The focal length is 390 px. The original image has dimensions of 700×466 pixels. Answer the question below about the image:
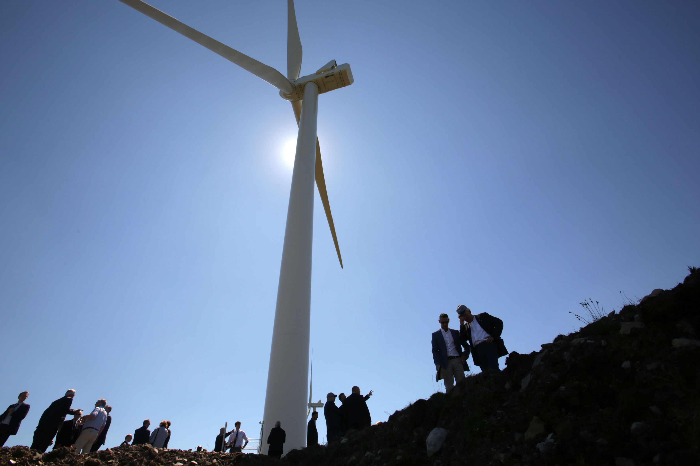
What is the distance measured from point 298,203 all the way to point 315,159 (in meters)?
3.76

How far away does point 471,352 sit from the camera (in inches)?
363

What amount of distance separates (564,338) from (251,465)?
21.8 feet

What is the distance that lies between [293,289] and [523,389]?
7.31 m

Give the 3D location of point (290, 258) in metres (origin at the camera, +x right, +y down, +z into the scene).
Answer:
(-1.90, 0.82, 12.46)

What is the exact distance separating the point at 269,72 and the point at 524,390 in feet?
59.9

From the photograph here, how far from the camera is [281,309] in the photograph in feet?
38.0

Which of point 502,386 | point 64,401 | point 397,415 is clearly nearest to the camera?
point 502,386

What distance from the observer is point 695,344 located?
15.5 ft

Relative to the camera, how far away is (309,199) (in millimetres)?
13996

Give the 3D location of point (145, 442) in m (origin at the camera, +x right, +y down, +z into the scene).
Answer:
(-6.58, 6.72, 12.57)

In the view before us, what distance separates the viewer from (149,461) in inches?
309

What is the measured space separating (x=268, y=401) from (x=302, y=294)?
3103 mm

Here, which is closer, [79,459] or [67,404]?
[79,459]

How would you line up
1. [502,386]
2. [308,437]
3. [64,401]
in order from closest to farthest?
[502,386]
[64,401]
[308,437]

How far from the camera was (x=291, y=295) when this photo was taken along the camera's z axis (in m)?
11.7

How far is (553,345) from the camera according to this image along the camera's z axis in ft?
22.7

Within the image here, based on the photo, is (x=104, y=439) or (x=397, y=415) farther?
(x=104, y=439)

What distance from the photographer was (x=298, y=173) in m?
14.6

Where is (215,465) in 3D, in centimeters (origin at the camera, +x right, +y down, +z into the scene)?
(-275, 474, 800)

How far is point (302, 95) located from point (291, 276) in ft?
39.4

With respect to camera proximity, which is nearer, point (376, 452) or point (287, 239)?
point (376, 452)

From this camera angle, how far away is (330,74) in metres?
19.7
